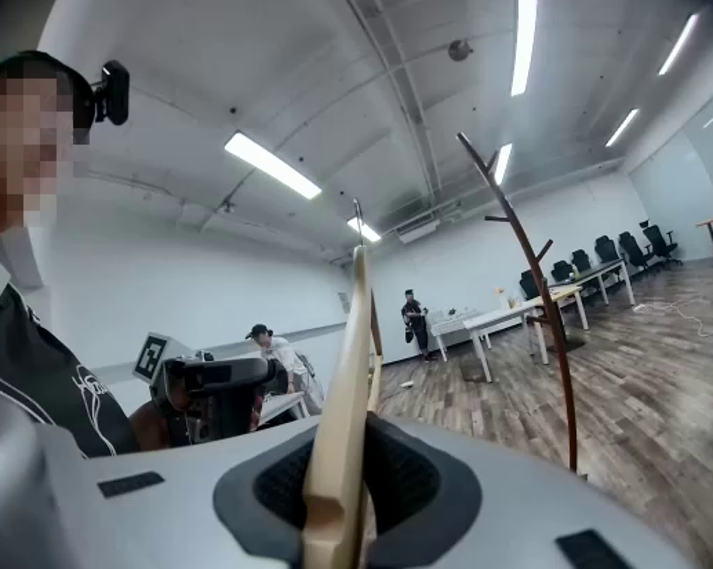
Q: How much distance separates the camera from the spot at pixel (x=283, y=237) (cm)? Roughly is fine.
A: Estimated at 350 cm.
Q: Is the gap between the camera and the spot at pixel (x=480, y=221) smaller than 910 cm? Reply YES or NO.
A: YES
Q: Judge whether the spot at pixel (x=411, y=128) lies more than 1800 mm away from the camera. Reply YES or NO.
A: YES
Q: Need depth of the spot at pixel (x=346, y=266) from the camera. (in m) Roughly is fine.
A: Estimated at 5.76 m.
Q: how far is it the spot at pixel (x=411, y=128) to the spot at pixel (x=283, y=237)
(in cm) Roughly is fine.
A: Roughly 257 cm in a straight line.
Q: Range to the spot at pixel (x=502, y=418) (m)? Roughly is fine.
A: Depth: 1.32 m.
